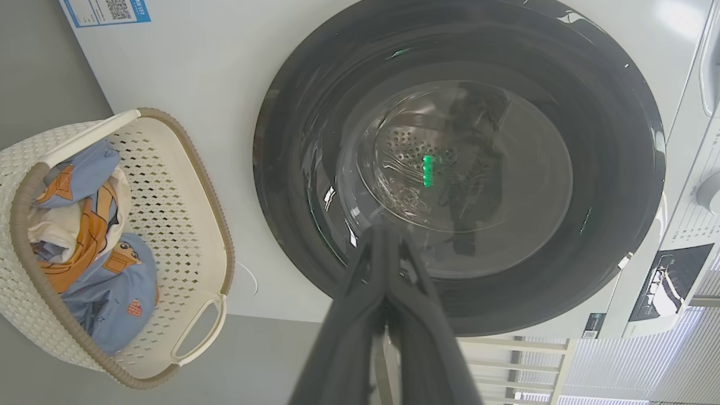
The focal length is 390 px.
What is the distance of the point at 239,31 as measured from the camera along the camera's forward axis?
1.336 feet

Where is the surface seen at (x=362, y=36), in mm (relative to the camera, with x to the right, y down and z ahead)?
(2, -157, 355)

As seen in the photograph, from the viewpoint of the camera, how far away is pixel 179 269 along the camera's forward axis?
23.02 inches

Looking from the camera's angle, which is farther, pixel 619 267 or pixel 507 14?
pixel 619 267

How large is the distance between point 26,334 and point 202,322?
0.183 m

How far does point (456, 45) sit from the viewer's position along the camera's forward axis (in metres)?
0.357

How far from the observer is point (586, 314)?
56.0 centimetres

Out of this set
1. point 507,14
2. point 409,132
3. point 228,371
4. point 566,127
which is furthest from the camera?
point 228,371

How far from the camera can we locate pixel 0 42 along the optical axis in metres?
0.399

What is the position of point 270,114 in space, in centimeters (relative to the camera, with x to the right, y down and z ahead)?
(-9.8, -9.6, 42.8)

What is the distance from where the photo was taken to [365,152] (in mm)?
517

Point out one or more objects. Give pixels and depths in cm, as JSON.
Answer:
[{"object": "door", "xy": [302, 129], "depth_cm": 43.4}, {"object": "clothes", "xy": [118, 293], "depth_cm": 49.2}]

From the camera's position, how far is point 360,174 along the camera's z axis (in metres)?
0.536

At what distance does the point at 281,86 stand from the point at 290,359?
36.98 inches

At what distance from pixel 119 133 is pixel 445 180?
0.410m

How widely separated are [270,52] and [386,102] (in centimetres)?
13.8

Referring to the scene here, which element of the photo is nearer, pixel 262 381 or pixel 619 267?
pixel 619 267

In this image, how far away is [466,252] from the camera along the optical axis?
1.818 ft
